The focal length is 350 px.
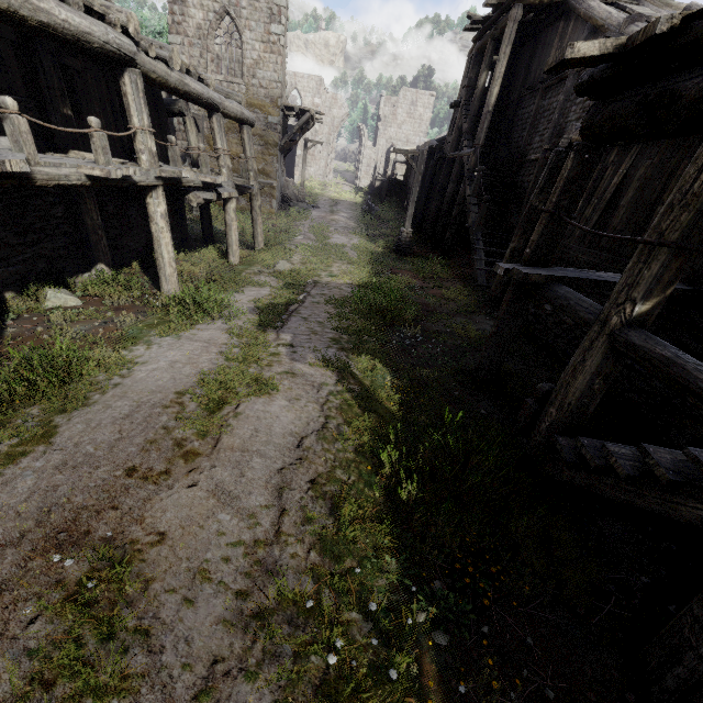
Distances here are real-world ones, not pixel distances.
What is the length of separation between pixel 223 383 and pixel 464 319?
7.39 m

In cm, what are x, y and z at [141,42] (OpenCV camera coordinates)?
(-461, -678, 771)

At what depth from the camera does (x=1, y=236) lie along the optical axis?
679 cm

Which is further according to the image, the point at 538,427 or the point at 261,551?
the point at 538,427

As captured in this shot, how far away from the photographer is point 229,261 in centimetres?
1266

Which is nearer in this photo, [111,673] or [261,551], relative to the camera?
[111,673]

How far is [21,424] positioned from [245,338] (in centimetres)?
348

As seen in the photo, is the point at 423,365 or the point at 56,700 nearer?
the point at 56,700

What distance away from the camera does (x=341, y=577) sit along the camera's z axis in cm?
300

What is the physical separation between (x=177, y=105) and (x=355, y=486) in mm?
15272

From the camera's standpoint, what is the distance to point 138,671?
224 cm

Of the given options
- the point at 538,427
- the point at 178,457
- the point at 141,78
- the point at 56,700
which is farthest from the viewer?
the point at 141,78

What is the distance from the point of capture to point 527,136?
1588 centimetres

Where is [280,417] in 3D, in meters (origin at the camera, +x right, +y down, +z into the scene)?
(-0.95, 0.89, 4.70)

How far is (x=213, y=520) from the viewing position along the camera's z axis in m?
3.24

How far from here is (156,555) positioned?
9.54 feet

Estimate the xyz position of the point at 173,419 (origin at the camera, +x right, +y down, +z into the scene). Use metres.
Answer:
(-2.22, 0.84, 4.38)

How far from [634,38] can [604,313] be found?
2.76 m

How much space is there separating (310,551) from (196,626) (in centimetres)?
98

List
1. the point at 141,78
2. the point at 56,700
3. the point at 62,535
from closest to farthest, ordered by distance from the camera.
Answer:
1. the point at 56,700
2. the point at 62,535
3. the point at 141,78

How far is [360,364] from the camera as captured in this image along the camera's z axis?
21.7 ft

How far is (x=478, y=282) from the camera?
531 inches

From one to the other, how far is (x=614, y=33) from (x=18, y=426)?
55.9ft
